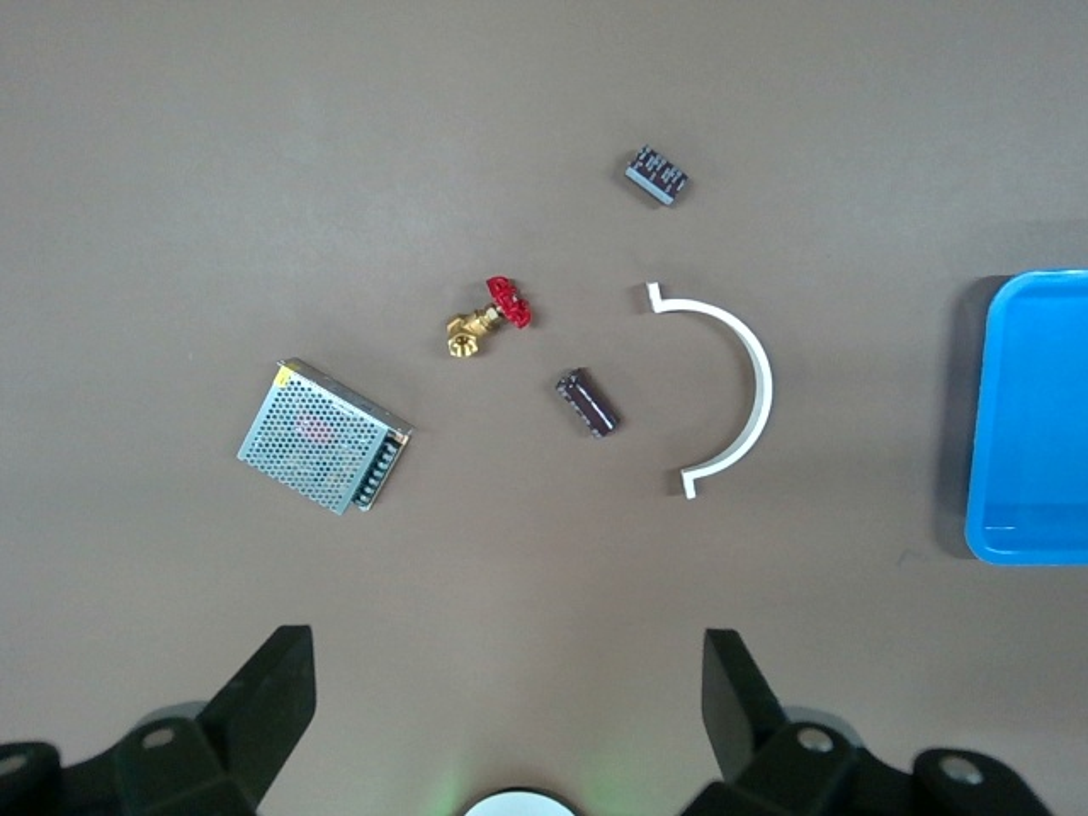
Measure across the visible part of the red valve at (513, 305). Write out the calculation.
Physical size ≈ 4.9 cm
Edge pixels: (491, 279), (528, 324)
Size in pixels = √((528 − 491)² + (324 − 279)²) = 58 px
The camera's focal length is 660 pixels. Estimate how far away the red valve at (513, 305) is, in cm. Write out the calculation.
Distance from the camera = focal length × physical size / size in pixels = 660 × 4.9 / 58 = 55.8 cm
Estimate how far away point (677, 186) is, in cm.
54.5
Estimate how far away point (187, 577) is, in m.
0.662
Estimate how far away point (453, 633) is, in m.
0.664
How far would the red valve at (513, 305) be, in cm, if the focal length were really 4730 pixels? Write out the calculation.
Distance from the camera = focal length × physical size / size in pixels = 4730 × 4.9 / 58 = 399.6 cm
